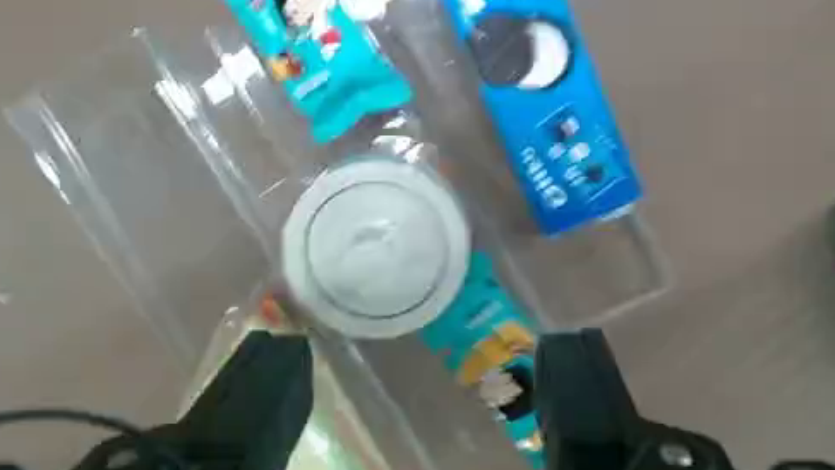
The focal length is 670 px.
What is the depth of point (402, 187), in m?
0.276
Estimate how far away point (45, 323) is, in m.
0.454
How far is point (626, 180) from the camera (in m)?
0.370
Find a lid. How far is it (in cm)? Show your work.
Location: (374, 237)
Edge pixels: (283, 247), (468, 247)
Size in the image = 468 - 283 = 185 px
Physical size ≈ 7.9 cm
Distance from the camera = focal length * physical size / size in the image = 670 * 7.9 / 185 = 28.6 cm
